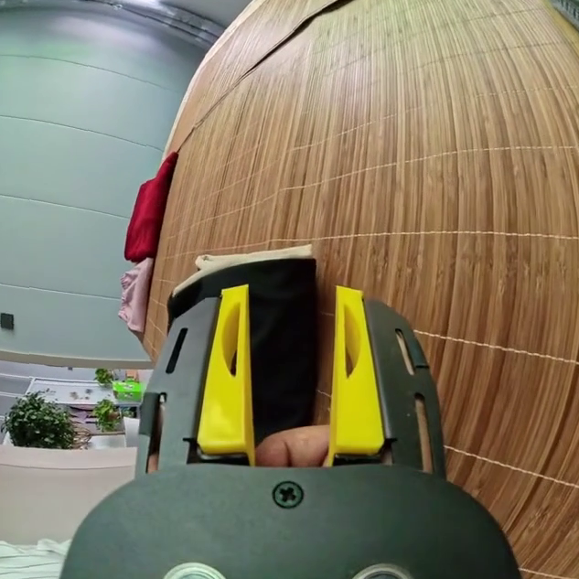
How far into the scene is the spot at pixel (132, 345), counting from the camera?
About 164.4 cm

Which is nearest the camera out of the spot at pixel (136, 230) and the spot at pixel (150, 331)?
The spot at pixel (150, 331)

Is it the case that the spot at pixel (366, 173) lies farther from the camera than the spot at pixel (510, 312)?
Yes

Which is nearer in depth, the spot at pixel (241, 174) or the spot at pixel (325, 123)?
The spot at pixel (325, 123)

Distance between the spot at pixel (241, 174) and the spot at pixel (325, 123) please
About 18.2 cm

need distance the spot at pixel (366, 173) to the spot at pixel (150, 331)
About 78.7 cm

